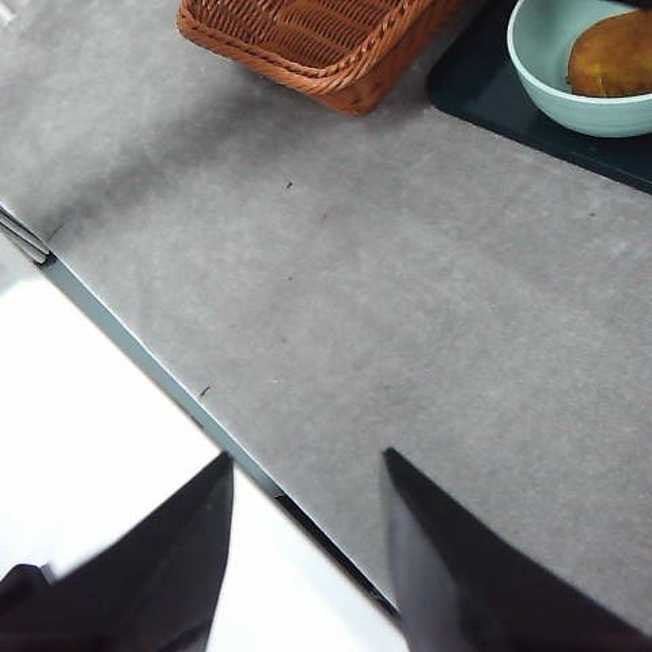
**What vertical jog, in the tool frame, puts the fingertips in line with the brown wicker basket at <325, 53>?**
up: 9.5 centimeters

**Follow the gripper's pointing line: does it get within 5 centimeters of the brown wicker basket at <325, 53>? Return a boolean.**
false

